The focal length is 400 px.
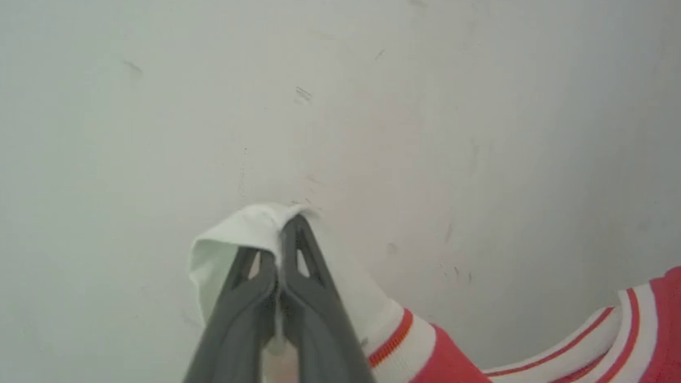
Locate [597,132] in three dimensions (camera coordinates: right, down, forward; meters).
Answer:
(0.245, -0.058, 0.413)

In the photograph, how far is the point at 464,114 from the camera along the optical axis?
359 mm

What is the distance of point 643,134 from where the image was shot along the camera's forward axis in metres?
0.435

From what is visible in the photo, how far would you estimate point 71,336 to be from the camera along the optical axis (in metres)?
0.319

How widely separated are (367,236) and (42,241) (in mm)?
264

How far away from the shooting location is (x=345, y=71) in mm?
311

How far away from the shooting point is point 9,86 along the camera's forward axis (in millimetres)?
244

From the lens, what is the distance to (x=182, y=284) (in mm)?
333

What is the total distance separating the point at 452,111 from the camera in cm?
35.4

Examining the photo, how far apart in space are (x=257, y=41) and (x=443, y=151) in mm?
185

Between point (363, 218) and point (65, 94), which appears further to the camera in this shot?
point (363, 218)

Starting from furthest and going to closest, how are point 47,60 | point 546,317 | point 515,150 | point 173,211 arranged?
point 546,317
point 515,150
point 173,211
point 47,60

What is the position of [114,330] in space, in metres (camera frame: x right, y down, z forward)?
(-0.192, 0.119, 0.329)

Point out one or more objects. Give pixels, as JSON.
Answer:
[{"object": "garment", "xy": [669, 341]}]

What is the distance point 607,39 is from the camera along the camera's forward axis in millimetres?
377

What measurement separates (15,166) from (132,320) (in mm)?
156

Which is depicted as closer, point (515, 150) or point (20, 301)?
point (20, 301)

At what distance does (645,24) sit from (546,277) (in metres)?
0.266
